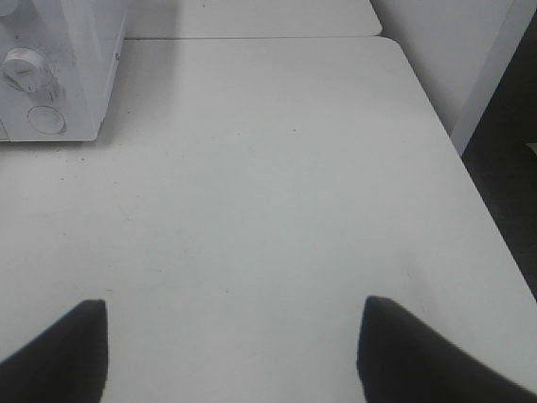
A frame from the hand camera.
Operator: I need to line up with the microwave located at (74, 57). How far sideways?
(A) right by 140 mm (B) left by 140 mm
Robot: B
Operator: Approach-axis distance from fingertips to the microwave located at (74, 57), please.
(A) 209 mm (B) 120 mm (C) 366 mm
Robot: C
